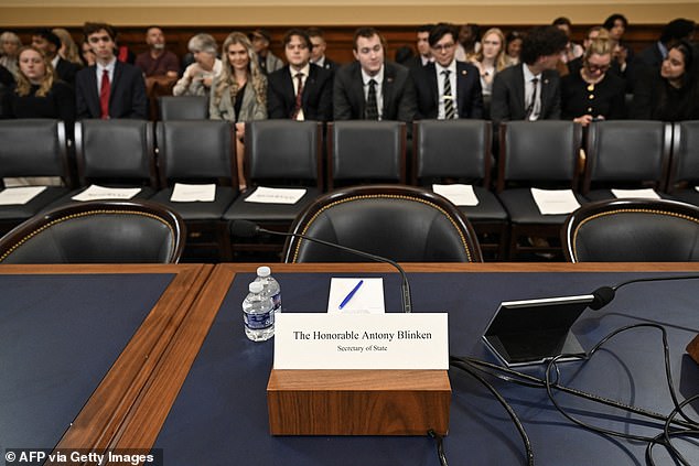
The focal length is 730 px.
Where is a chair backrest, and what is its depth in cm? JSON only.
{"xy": [384, 227], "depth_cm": 198.0}
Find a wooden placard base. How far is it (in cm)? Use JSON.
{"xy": [357, 402], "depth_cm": 121.7}
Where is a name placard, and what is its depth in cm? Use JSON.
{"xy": [361, 342], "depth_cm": 124.0}
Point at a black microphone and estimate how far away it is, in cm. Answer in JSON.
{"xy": [257, 229], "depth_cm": 157.8}
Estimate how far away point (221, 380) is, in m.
1.363
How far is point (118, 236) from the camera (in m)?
1.974
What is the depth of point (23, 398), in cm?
132.6
